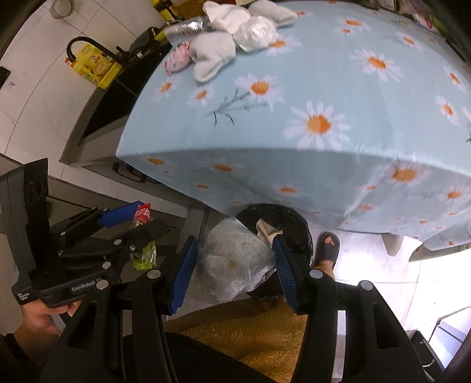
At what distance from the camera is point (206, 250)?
4.40 inches

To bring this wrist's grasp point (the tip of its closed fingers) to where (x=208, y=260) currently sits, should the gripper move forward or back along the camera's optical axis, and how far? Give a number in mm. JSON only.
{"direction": "back", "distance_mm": 29}

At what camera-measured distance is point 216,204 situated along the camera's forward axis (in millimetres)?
520

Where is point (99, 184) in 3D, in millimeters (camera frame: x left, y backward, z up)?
(582, -630, 46)

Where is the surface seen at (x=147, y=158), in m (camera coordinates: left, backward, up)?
(0.124, -0.235, 0.054)

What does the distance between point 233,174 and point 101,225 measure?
176 millimetres

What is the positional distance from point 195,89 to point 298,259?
0.227m

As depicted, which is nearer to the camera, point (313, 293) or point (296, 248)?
point (313, 293)

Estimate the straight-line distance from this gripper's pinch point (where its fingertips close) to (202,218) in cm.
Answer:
105.6

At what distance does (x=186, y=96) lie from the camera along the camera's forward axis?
0.685ft

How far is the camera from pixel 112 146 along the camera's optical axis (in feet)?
0.907

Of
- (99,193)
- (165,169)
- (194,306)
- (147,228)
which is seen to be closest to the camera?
(147,228)

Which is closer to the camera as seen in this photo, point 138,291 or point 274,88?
point 138,291

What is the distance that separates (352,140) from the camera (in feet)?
0.369

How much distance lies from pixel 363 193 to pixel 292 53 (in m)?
0.192

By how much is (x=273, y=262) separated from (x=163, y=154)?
0.579 ft

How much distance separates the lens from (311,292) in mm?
67

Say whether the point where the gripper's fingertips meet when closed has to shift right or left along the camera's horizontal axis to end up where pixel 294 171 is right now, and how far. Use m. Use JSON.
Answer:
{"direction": "right", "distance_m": 0.062}

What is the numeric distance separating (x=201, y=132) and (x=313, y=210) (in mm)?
274

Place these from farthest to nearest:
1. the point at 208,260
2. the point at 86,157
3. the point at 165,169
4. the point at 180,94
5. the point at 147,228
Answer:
1. the point at 86,157
2. the point at 165,169
3. the point at 180,94
4. the point at 147,228
5. the point at 208,260

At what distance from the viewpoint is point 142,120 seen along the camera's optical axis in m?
0.243

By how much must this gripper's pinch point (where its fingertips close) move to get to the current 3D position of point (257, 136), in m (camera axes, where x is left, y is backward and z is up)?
(-0.020, -0.019, 0.087)

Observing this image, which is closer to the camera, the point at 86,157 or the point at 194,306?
the point at 86,157

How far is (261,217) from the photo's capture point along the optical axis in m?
0.516

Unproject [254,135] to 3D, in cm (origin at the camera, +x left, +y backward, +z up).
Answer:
(-1.8, -15.0, 5.1)

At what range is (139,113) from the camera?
0.255 m

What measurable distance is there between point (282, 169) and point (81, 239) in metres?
0.229
